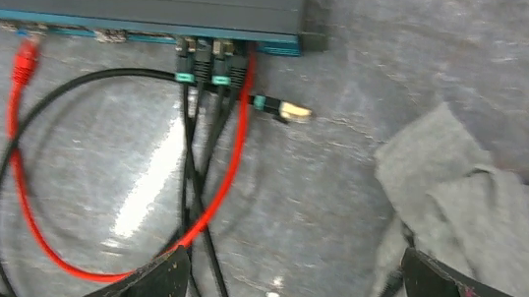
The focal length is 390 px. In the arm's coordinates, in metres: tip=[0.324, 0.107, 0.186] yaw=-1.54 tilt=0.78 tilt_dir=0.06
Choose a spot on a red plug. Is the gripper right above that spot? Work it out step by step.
Red plug: at (25, 65)
Going straight down, the gripper lands at: (302, 212)
Error right in the picture ≈ -0.223 m
Error up in the picture ≈ 0.122 m
Picture right, in the arm's axes = (cos(yaw), sin(yaw)) = (cos(-1.54), sin(-1.54)) = (0.031, -1.000)
Picture up, in the arm's axes = (-sin(yaw), cos(yaw)) = (1.000, 0.031)
Move = error right × picture right + error up × picture up = -0.223 × (0.031, -1.000) + 0.122 × (1.000, 0.031) = (0.115, 0.227) m
Target = tip + move = (0.324, 0.107) + (0.115, 0.227) = (0.439, 0.334) m
Distance to move = √(0.115² + 0.227²) = 0.254 m
Lined up (within 0.02 m)? 0.254 ≥ 0.02, so no
